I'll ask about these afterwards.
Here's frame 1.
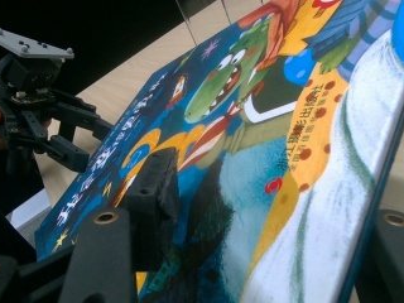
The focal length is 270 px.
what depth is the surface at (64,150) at 26.2 centimeters
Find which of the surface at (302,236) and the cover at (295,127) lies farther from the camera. The cover at (295,127)
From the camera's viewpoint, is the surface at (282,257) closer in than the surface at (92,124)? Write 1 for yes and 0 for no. 1
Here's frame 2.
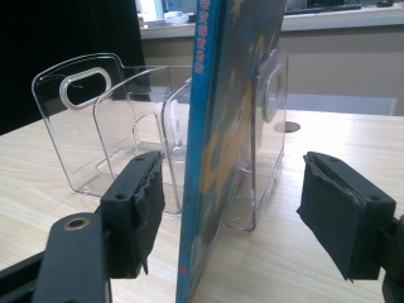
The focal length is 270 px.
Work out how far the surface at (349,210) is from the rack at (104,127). 26.7 centimeters
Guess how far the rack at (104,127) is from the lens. 29.5 centimeters
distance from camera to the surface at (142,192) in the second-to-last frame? 8.2 centimeters
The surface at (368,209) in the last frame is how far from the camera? 7.0 centimeters
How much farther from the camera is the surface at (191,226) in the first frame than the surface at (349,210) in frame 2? 2.0 centimeters
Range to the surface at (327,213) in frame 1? 6.4 centimeters
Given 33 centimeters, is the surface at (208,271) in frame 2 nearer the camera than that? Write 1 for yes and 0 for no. 1
